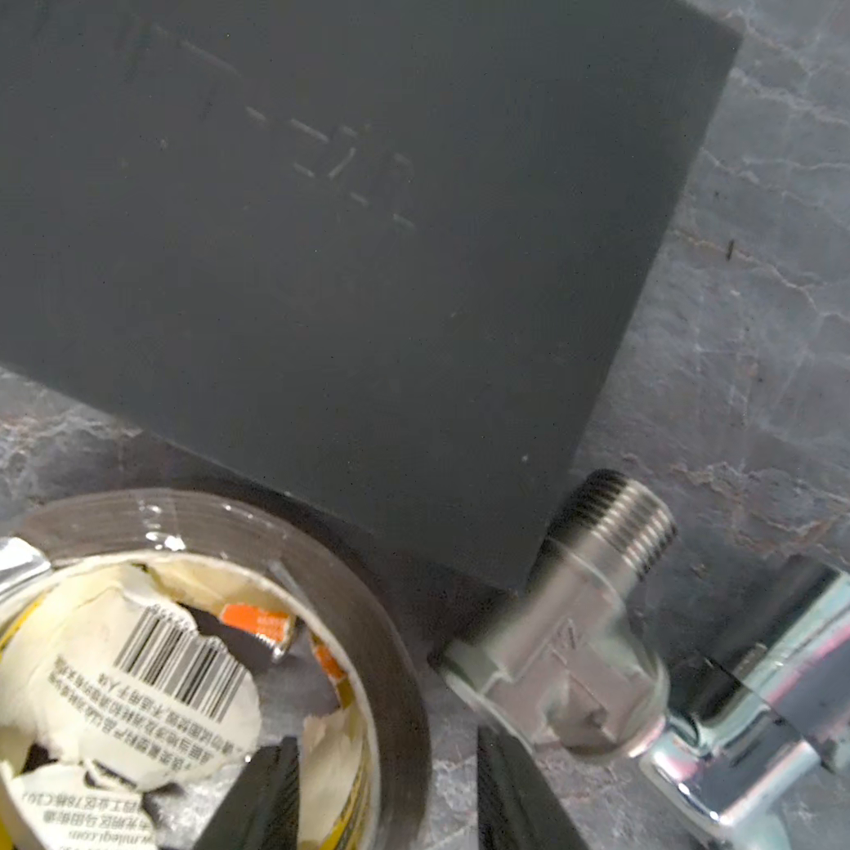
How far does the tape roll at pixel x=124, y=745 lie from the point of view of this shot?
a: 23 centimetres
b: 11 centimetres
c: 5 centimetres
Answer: b
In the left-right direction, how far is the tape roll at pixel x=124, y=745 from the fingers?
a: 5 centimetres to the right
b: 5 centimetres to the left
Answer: b
